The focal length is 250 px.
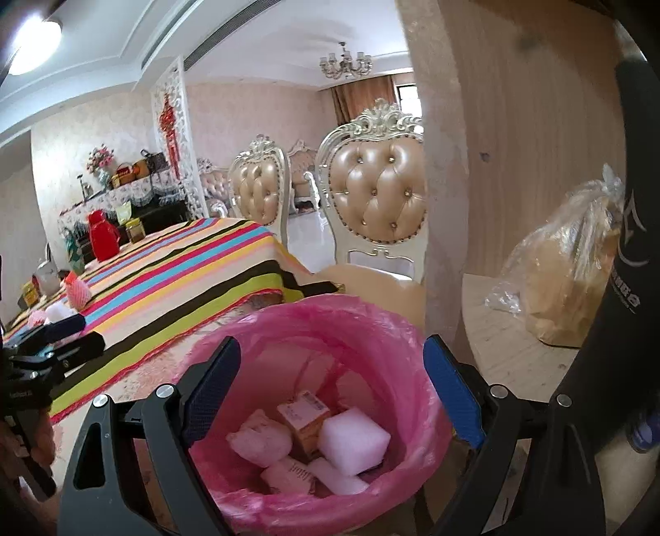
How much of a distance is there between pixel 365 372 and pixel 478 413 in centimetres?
23.1

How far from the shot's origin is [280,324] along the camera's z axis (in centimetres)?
26.0

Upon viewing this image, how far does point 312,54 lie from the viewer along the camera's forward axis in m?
2.98

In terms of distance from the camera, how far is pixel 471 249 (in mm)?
260

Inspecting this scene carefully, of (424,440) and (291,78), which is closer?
(424,440)

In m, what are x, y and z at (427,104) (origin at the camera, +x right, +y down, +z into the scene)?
(0.105, -0.187, 0.224)

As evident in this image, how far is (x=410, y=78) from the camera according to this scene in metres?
3.84

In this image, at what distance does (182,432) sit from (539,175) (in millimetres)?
307

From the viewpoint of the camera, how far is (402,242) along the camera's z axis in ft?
2.86

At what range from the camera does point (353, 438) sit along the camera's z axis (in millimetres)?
236

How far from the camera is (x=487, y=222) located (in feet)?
0.76

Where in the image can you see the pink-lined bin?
(264, 505)

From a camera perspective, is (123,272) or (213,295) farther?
(123,272)

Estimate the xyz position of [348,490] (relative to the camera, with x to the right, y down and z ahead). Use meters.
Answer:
(0.018, 0.258, 0.219)

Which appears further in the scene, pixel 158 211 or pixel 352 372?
pixel 158 211

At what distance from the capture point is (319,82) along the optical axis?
415.9 cm

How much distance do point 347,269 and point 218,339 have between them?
768mm

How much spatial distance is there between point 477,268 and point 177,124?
9.998ft
